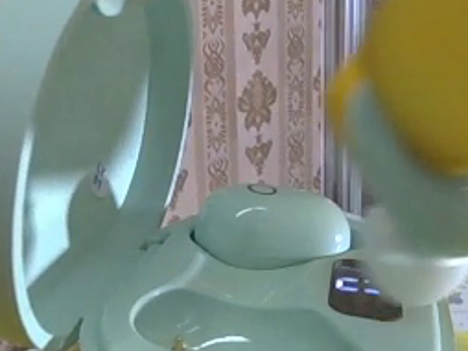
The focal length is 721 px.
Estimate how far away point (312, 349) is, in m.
0.073
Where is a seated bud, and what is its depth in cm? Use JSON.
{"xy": [269, 227], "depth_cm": 9.3}
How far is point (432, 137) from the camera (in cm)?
6.0
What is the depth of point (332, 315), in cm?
7.7
